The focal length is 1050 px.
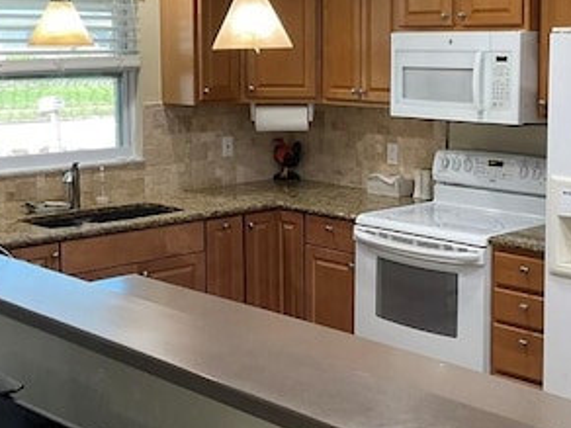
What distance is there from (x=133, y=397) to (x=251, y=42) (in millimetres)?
792

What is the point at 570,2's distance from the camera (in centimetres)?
431

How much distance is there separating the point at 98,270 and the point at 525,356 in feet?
6.16

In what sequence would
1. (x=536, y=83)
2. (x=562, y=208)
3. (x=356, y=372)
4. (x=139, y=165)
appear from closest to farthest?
(x=356, y=372) → (x=562, y=208) → (x=536, y=83) → (x=139, y=165)

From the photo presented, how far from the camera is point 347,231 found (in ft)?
16.3

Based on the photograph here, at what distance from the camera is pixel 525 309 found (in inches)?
165

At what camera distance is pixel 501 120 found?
4.50 metres

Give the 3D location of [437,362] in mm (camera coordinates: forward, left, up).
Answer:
(2405, -347, -338)

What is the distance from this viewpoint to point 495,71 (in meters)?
4.48

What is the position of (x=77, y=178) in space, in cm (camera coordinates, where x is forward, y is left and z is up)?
(514, 100, 17)

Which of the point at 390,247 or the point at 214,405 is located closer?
the point at 214,405

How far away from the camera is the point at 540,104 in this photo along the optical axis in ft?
14.8

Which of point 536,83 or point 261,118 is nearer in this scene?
point 536,83

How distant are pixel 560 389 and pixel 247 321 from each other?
1953 mm

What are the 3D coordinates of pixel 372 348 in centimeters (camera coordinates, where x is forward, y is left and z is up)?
(237, -20, -30)

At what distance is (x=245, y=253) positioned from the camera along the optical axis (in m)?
5.24

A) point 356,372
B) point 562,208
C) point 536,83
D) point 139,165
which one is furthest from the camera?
point 139,165

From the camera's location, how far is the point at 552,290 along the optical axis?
12.9 ft

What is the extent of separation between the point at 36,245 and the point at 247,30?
8.12ft

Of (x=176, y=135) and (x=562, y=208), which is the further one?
(x=176, y=135)

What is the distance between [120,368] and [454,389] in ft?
2.31

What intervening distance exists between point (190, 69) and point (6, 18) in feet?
3.03

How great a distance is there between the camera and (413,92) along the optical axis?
4848 mm
